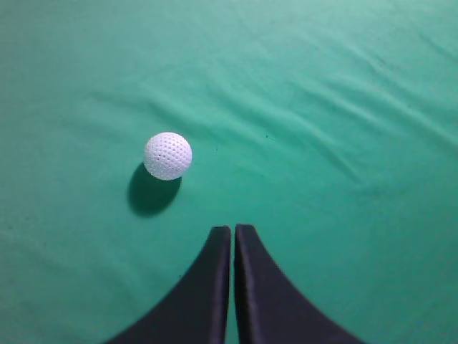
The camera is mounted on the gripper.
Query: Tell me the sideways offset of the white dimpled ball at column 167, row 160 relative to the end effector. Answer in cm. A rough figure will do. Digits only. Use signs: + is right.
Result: -5
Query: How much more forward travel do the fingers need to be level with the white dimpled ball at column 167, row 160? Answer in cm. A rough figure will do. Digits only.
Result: 16
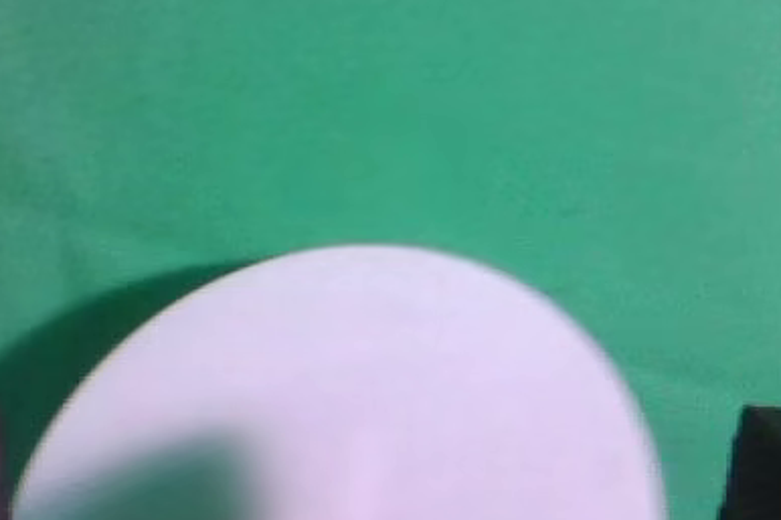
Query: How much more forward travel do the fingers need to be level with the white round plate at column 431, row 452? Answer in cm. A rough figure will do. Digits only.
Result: 6
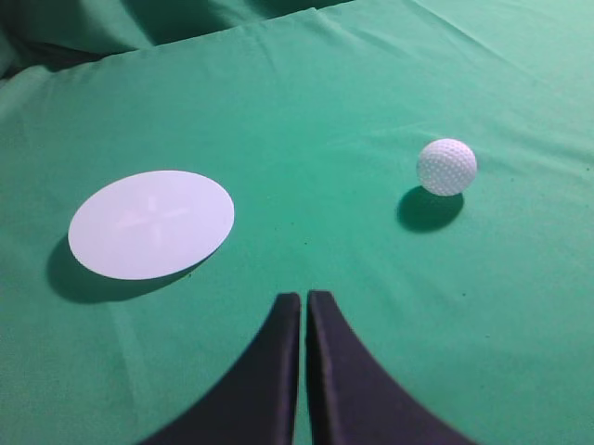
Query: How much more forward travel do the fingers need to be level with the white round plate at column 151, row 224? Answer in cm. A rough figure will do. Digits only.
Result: 22
